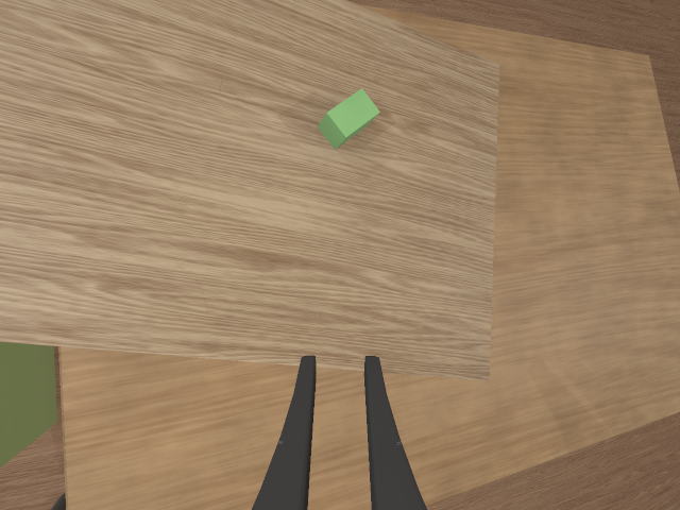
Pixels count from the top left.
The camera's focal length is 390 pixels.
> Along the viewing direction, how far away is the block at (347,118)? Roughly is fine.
39 centimetres from the camera.
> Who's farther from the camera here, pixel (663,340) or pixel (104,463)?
Probably pixel (663,340).
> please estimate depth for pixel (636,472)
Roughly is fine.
I'd estimate 177 centimetres.
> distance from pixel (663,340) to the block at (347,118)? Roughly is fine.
Roughly 55 centimetres in a straight line.
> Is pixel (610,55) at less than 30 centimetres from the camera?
no
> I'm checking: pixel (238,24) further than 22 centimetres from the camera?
yes
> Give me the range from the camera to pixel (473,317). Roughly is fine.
45 centimetres, roughly.
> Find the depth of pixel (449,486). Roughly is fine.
41 centimetres.
